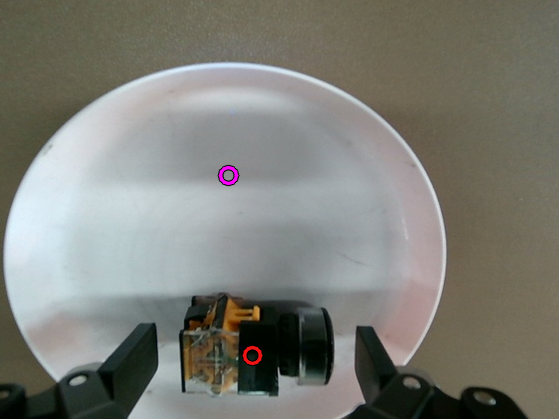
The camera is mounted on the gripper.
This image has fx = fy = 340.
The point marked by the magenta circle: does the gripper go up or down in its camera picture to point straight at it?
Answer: up
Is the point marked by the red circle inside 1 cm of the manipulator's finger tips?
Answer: no
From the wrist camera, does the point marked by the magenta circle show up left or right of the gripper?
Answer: left
